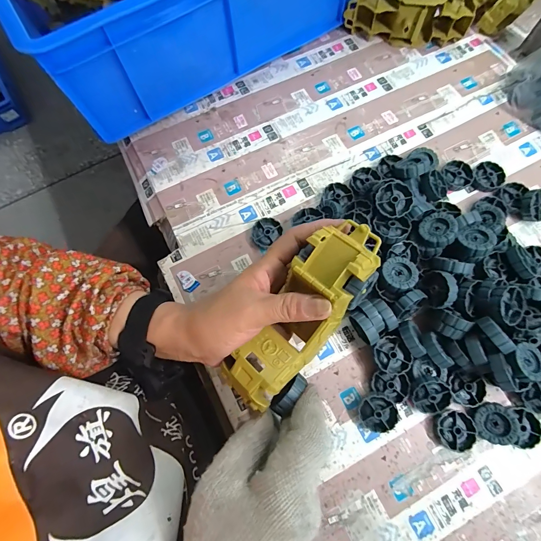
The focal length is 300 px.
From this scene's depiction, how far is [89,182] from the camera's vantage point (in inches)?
51.70

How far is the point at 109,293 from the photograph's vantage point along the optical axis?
10.30 inches

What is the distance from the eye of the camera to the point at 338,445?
32.0cm

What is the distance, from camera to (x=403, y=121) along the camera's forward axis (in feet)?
1.407

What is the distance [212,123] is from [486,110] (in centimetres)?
39.3

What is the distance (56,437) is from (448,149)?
527mm

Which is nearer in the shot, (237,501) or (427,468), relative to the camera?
(237,501)

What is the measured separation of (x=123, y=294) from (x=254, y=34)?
409 millimetres

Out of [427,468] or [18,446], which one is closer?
[18,446]

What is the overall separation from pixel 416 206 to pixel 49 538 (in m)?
0.417

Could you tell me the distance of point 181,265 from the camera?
37.4 centimetres

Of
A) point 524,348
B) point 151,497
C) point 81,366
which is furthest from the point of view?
point 524,348

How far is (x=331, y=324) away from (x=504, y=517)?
0.281 meters

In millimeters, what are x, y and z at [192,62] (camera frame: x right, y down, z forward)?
(-112, -298, 431)

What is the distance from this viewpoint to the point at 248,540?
185 mm

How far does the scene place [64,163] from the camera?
52.05 inches

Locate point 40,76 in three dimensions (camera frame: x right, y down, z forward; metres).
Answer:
(-1.183, -0.997, 1.546)

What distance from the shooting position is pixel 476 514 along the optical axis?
0.301m

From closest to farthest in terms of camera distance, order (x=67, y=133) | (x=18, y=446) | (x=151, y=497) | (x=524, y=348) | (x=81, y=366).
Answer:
(x=18, y=446), (x=151, y=497), (x=81, y=366), (x=524, y=348), (x=67, y=133)

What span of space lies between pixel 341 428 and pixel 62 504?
0.248 m

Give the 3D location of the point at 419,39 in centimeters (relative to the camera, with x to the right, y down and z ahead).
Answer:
(23.2, -35.8, 46.7)

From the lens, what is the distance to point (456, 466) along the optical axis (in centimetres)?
31.2

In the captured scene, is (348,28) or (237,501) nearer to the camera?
(237,501)
